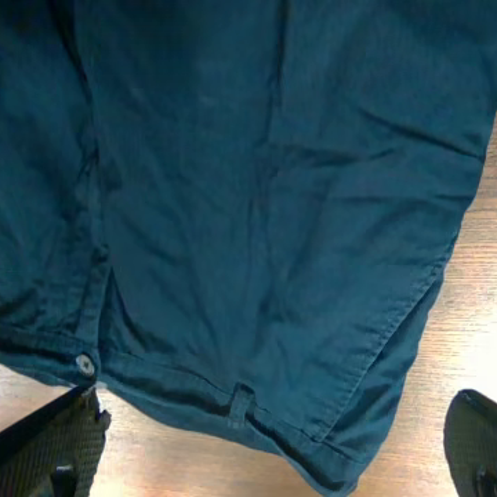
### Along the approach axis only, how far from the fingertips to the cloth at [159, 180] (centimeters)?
20.7

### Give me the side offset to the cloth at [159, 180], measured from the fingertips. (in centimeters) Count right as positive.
-7.4

